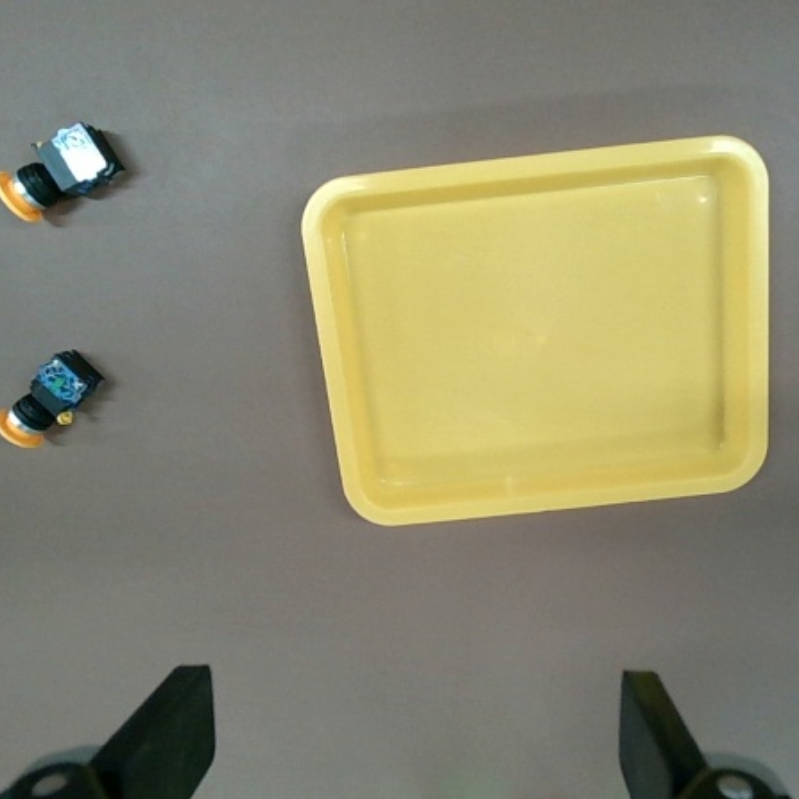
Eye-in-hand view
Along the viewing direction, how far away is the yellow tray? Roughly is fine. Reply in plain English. Close to 50 centimetres.
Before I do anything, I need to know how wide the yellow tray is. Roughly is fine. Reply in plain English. Close to 34 centimetres.
